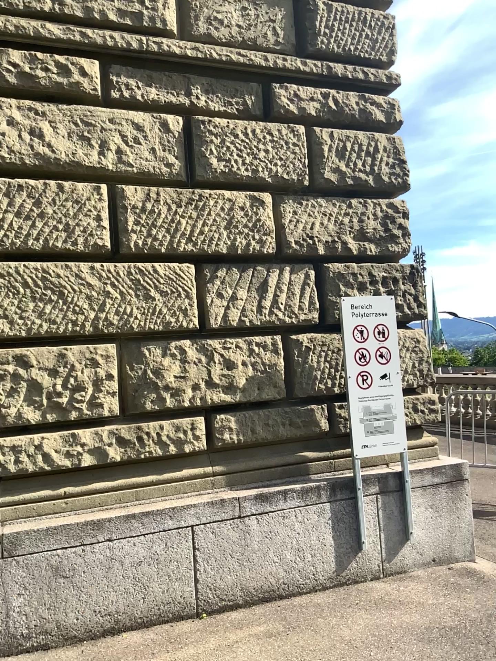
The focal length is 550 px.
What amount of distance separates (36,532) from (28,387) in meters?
0.80

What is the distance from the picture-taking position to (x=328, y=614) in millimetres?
3191

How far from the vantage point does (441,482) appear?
13.1 feet

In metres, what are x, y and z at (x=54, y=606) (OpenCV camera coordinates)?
(-1.06, 1.55, 3.02)

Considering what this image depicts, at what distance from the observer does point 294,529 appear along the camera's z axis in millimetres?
3555

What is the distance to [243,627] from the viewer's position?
3.09 meters

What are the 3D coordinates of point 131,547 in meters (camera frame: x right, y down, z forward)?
(-0.67, 1.30, 3.20)

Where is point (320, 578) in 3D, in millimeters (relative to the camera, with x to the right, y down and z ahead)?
(473, 1643, 3549)

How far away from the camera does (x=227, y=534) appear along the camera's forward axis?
3.40 m

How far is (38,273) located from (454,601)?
125 inches

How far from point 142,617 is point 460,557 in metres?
2.28

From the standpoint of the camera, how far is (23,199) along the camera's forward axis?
3311 mm

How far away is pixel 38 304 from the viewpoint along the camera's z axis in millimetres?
3268

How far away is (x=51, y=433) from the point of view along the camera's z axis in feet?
10.6

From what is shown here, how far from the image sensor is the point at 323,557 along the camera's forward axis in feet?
11.7
